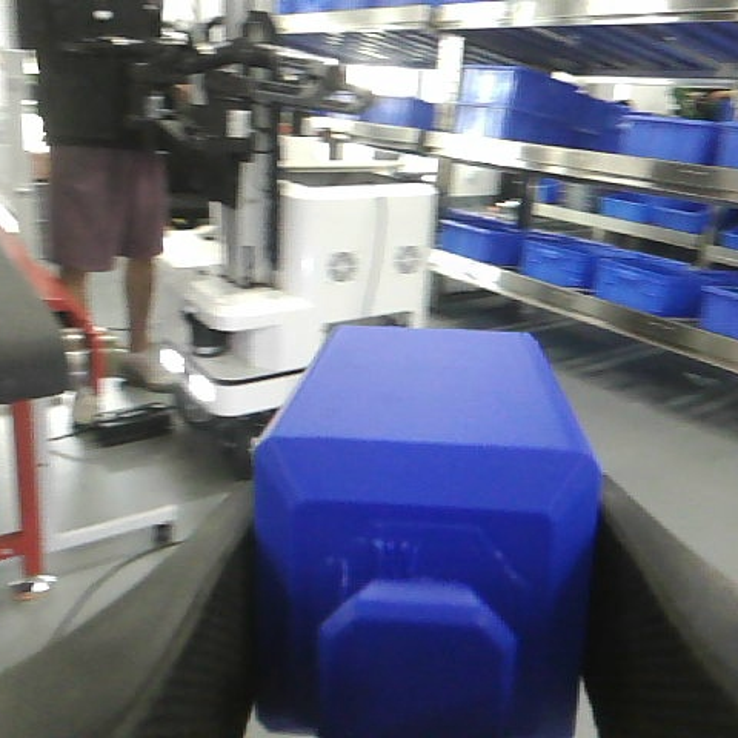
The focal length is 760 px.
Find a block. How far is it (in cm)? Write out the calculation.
Pixel: (426, 463)
Edges: (255, 531), (595, 531)
Size in the image = 595 − 255 = 340 px
True size ≈ 4.3 cm
Depth = focal length × true size ÷ size in the image = 760 × 4.3 ÷ 340 = 9.6 cm
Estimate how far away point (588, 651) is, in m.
0.102
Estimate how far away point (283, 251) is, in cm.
211.2
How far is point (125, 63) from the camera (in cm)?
215.5
